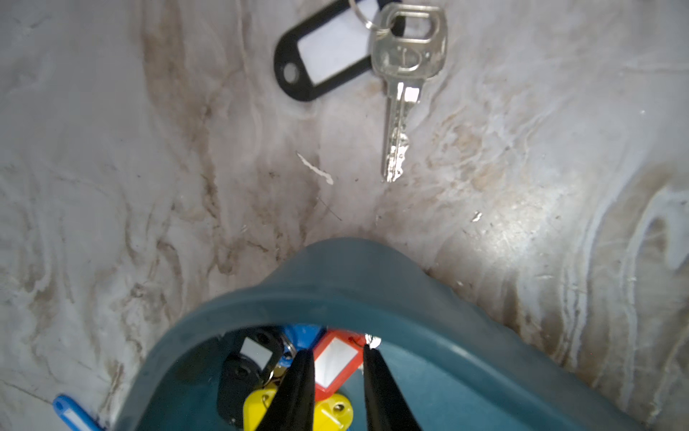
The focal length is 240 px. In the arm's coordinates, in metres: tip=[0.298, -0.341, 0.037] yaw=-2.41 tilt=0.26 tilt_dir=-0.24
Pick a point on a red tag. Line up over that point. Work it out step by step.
Red tag: pixel (335, 363)
Going straight down, the gripper lands at: (346, 331)
Gap right in the picture: about -0.006 m
Gap up in the picture: about -0.017 m
Picture right, in the arm's axes = (cos(yaw), sin(yaw)) = (cos(-2.41), sin(-2.41)) = (-0.744, -0.668)
Picture up, in the arm's axes = (-sin(yaw), cos(yaw)) = (0.668, -0.744)
Move = gap right * picture right + gap up * picture up = -0.006 * (-0.744, -0.668) + (-0.017) * (0.668, -0.744) = (-0.007, 0.017) m
Goal = tip + move = (0.298, -0.341) + (-0.007, 0.017) = (0.291, -0.324) m
Length of the move = sqrt((-0.007)^2 + 0.017^2) = 0.018 m
Lined up before the move (within 0.02 m)? 0.018 < 0.02, so yes
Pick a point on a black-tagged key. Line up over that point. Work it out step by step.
Black-tagged key: pixel (403, 56)
Going straight down, the gripper lands at: (346, 331)
Gap right in the picture: about 0.019 m
Gap up in the picture: about 0.104 m
Picture right, in the arm's axes = (cos(yaw), sin(yaw)) = (cos(-2.41), sin(-2.41)) = (-0.744, -0.668)
Picture up, in the arm's axes = (-sin(yaw), cos(yaw)) = (0.668, -0.744)
Move = gap right * picture right + gap up * picture up = 0.019 * (-0.744, -0.668) + 0.104 * (0.668, -0.744) = (0.055, -0.090) m
Goal = tip + move = (0.298, -0.341) + (0.055, -0.090) = (0.353, -0.431) m
Length of the move = sqrt(0.055^2 + (-0.090)^2) = 0.105 m
Lined up before the move (within 0.02 m)? 0.105 >= 0.02, so no
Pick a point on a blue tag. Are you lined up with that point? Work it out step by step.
Blue tag: pixel (71, 411)
Going straight down, the gripper lands at: (346, 331)
Gap right in the picture: about -0.206 m
Gap up in the picture: about -0.095 m
Picture right, in the arm's axes = (cos(yaw), sin(yaw)) = (cos(-2.41), sin(-2.41)) = (-0.744, -0.668)
Picture up, in the arm's axes = (-sin(yaw), cos(yaw)) = (0.668, -0.744)
Move = gap right * picture right + gap up * picture up = -0.206 * (-0.744, -0.668) + (-0.095) * (0.668, -0.744) = (0.090, 0.208) m
Goal = tip + move = (0.298, -0.341) + (0.090, 0.208) = (0.388, -0.133) m
Length of the move = sqrt(0.090^2 + 0.208^2) = 0.227 m
Lined up (within 0.02 m)? 0.227 >= 0.02, so no
